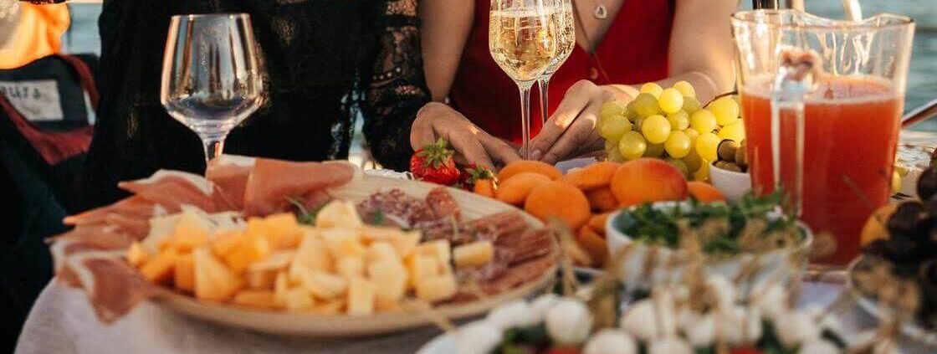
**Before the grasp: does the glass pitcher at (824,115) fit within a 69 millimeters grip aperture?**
no

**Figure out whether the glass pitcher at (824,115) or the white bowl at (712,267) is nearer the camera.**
the white bowl

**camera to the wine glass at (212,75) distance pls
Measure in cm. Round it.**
133 centimeters

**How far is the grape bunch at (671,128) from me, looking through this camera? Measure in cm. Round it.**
159 centimeters

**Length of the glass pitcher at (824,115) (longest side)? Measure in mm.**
200 millimeters

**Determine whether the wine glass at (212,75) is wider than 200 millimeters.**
no

